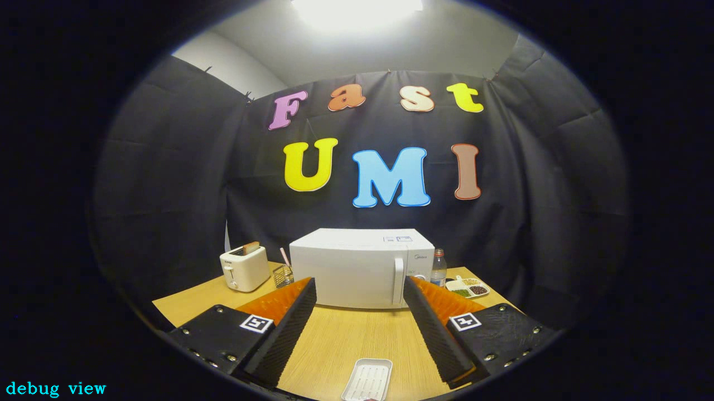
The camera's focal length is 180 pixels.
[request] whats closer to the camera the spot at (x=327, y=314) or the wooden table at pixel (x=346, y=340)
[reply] The wooden table at pixel (x=346, y=340).
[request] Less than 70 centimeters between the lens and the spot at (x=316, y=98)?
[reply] No.
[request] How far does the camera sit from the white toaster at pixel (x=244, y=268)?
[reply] 50.5 centimeters.
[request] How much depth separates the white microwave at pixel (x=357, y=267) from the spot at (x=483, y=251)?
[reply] 28.3 centimeters.
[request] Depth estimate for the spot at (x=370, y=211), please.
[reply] 83.1 centimeters.
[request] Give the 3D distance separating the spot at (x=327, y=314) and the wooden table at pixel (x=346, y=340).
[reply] 13.4 centimeters.
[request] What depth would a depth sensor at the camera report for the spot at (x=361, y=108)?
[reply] 85.7 centimeters.
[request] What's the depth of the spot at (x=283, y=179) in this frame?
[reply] 89.8 centimeters.
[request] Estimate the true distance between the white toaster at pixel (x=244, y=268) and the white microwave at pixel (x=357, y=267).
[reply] 40.4 centimeters.
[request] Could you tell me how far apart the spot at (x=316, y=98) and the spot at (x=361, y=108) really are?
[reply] 32.1 centimeters.
